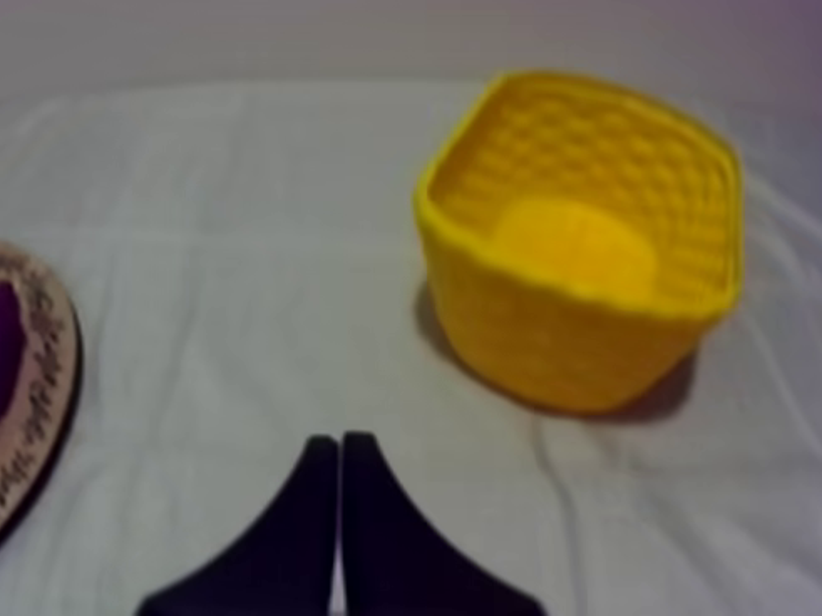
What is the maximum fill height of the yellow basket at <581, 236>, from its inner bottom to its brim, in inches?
4.0

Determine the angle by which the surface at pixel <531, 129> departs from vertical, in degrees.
11

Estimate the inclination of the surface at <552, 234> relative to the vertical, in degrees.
87

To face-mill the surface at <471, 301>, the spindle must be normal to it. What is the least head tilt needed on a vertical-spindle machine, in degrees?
84

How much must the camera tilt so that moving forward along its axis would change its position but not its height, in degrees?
48

